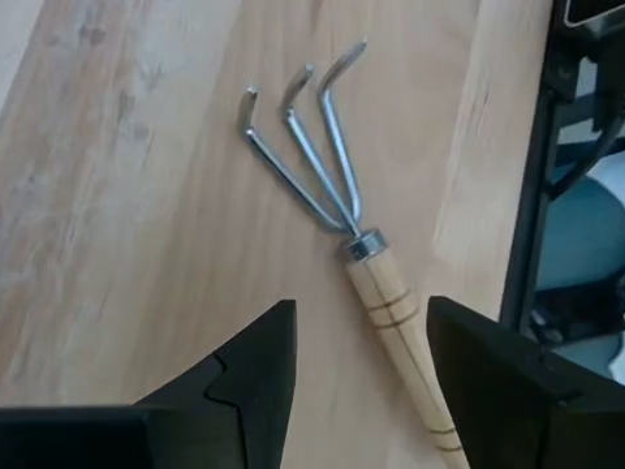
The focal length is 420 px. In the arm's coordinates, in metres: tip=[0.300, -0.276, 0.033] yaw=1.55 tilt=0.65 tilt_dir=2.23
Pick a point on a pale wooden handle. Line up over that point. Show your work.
Pale wooden handle: pixel (389, 302)
Spot straight below the gripper: (298, 301)
Error right in the image ≈ 0.025 m
Error up in the image ≈ 0.000 m
Image right, in the arm's axes = (cos(yaw), sin(yaw)) = (cos(1.55), sin(1.55)) = (0.021, 1.000)
Image up, in the arm's axes = (-sin(yaw), cos(yaw)) = (-1.000, 0.021)
Move = error right * image right + error up * image up = 0.025 * (0.021, 1.000) + 0.000 * (-1.000, 0.021) = (0.001, 0.025) m
New position = tip + move = (0.300, -0.276) + (0.001, 0.025) = (0.301, -0.251) m
Distance to move = sqrt(0.001^2 + 0.025^2) = 0.025 m
Lined up before the move (within 0.02 m)? 0.025 >= 0.02, so no
